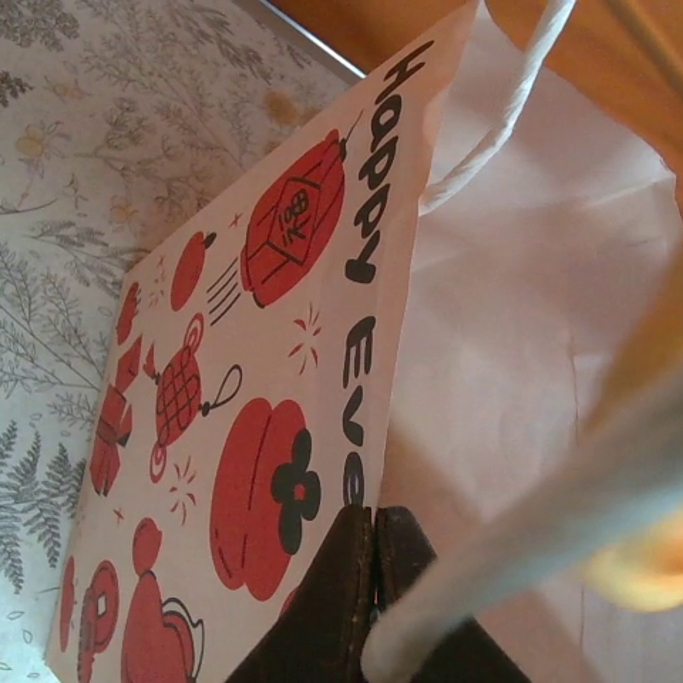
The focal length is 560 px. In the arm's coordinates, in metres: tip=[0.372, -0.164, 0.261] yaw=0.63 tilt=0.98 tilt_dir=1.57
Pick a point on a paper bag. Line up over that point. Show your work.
Paper bag: pixel (241, 427)
Where the gripper would land: (45, 508)
Error right in the picture ≈ 0.013 m
Error up in the picture ≈ 0.026 m
Picture right, in the arm's axes = (cos(yaw), sin(yaw)) = (cos(0.63), sin(0.63)) = (0.808, 0.589)
Picture up, in the arm's axes = (-sin(yaw), cos(yaw)) = (-0.589, 0.808)
Move = error right × picture right + error up × picture up = 0.013 × (0.808, 0.589) + 0.026 × (-0.589, 0.808) = (-0.005, 0.029) m
Goal = tip + move = (0.372, -0.164) + (-0.005, 0.029) = (0.367, -0.135) m
Distance to move = √((-0.005)² + 0.029²) = 0.029 m
Lined up before moving (within 0.02 m)? 0.029 ≥ 0.02, so no
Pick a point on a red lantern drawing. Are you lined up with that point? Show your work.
Red lantern drawing: pixel (178, 406)
Where the gripper would land: (45, 508)
Error right in the picture ≈ 0.013 m
Error up in the picture ≈ 0.039 m
Picture right, in the arm's axes = (cos(yaw), sin(yaw)) = (cos(0.63), sin(0.63)) = (0.808, 0.589)
Picture up, in the arm's axes = (-sin(yaw), cos(yaw)) = (-0.589, 0.808)
Move = error right × picture right + error up × picture up = 0.013 × (0.808, 0.589) + 0.039 × (-0.589, 0.808) = (-0.012, 0.039) m
Goal = tip + move = (0.372, -0.164) + (-0.012, 0.039) = (0.360, -0.125) m
Distance to move = √((-0.012)² + 0.039²) = 0.041 m
Lined up (within 0.02 m)? 0.041 ≥ 0.02, so no
